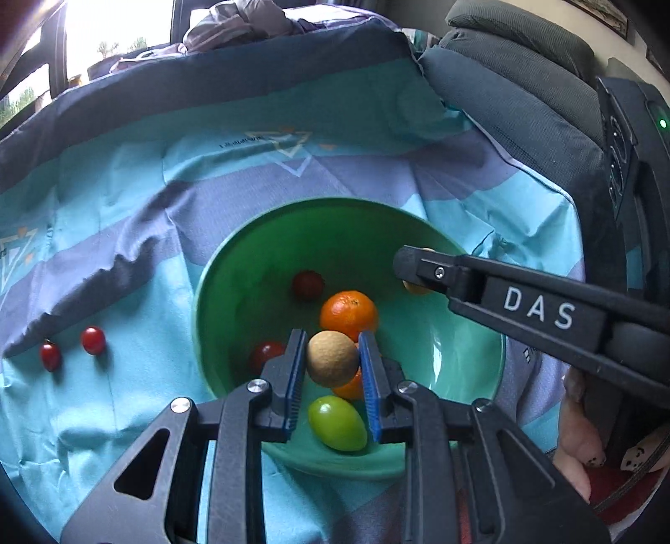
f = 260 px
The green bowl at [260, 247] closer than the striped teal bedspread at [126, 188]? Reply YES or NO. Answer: YES
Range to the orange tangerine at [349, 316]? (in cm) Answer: 18.5 cm
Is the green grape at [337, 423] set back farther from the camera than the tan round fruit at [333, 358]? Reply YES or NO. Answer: YES
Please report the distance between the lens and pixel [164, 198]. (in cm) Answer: 26.9 cm
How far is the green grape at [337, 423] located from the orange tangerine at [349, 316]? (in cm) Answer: 7.6 cm
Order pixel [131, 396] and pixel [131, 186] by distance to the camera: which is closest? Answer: pixel [131, 396]
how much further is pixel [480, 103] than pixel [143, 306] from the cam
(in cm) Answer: 28.4 cm
